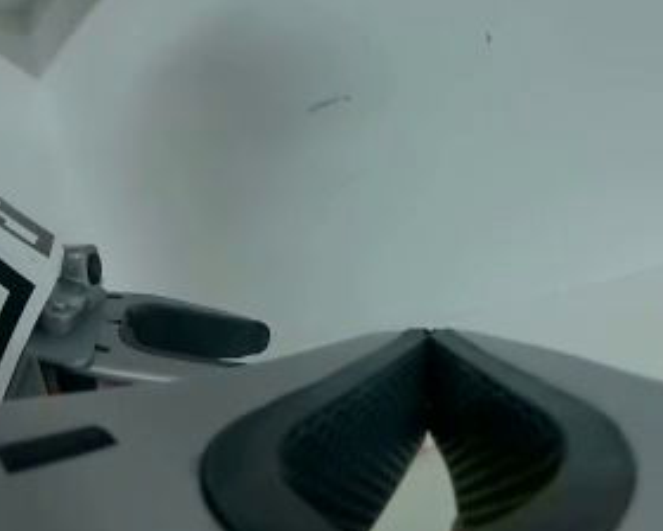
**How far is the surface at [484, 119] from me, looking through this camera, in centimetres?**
About 28.8 cm

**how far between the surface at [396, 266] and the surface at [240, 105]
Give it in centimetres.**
About 25.9 cm

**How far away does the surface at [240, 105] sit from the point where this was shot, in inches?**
About 15.4 in

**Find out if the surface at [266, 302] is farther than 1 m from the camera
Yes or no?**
No

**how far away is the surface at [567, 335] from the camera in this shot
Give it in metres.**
About 0.302 m

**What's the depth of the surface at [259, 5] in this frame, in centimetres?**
About 32.1 cm

